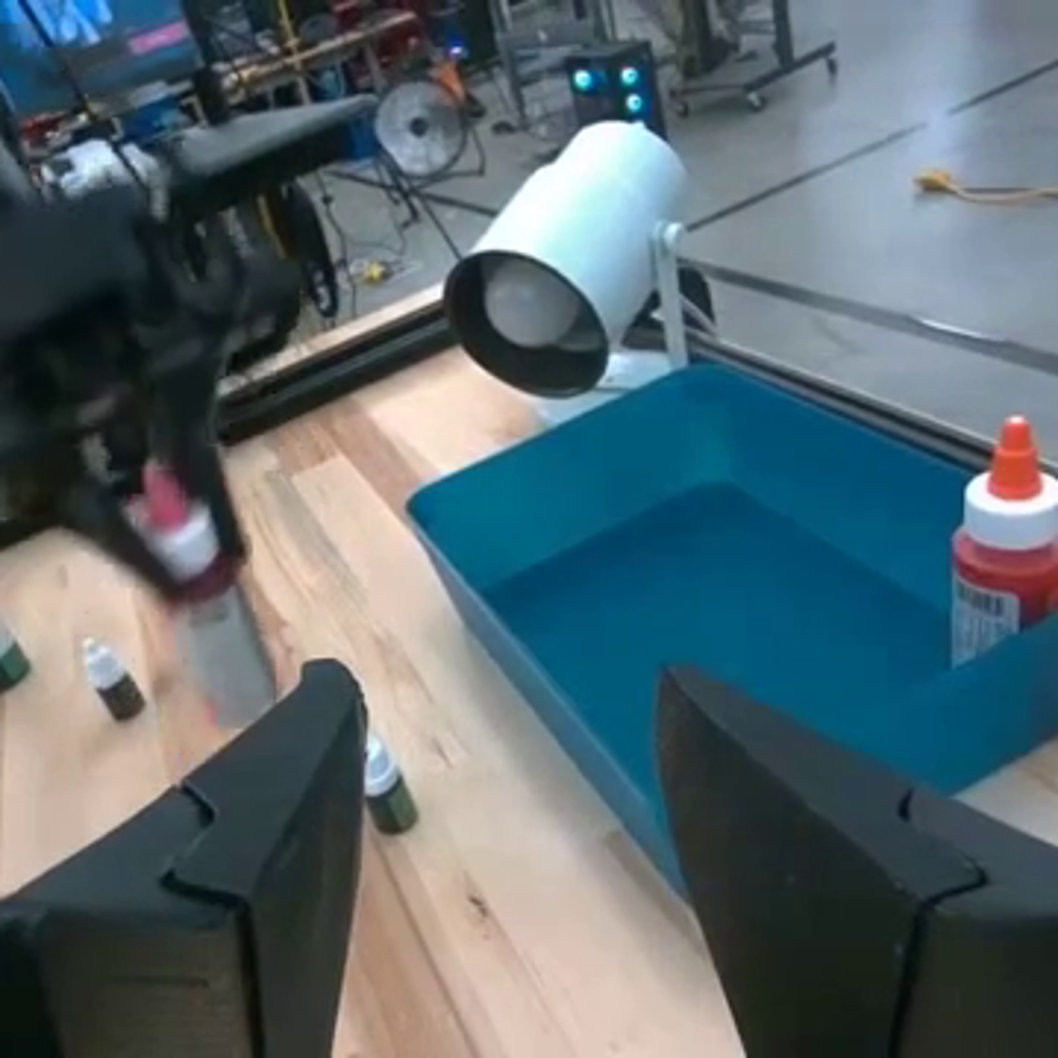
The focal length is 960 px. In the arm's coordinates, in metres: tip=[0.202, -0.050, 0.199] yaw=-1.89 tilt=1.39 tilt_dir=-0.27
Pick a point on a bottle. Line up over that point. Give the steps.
Bottle: pixel (1015, 553)
Spot straight below the gripper: below the picture
Offset right in the picture ≈ 0.151 m
Offset up in the picture ≈ 0.176 m
Picture right, in the arm's axes = (cos(yaw), sin(yaw)) = (cos(-1.89), sin(-1.89)) = (-0.314, -0.949)
Picture up, in the arm's axes = (-sin(yaw), cos(yaw)) = (0.949, -0.314)
Move = offset right × picture right + offset up × picture up = 0.151 × (-0.314, -0.949) + 0.176 × (0.949, -0.314) = (0.120, -0.199) m
Target = tip + move = (0.202, -0.050) + (0.120, -0.199) = (0.322, -0.249) m
Length of the move = √(0.120² + (-0.199)²) = 0.232 m
Lined up before moving (within 0.02 m)? 0.232 ≥ 0.02, so no
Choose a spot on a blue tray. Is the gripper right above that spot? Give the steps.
Blue tray: pixel (706, 530)
Spot straight below the gripper: below the picture
Offset right in the picture ≈ 0.087 m
Offset up in the picture ≈ 0.351 m
Picture right, in the arm's axes = (cos(yaw), sin(yaw)) = (cos(-1.89), sin(-1.89)) = (-0.314, -0.949)
Picture up, in the arm's axes = (-sin(yaw), cos(yaw)) = (0.949, -0.314)
Move = offset right × picture right + offset up × picture up = 0.087 × (-0.314, -0.949) + 0.351 × (0.949, -0.314) = (0.306, -0.193) m
Target = tip + move = (0.202, -0.050) + (0.306, -0.193) = (0.508, -0.243) m
Length of the move = √(0.306² + (-0.193)²) = 0.362 m
Lined up (within 0.02 m)? 0.362 ≥ 0.02, so no
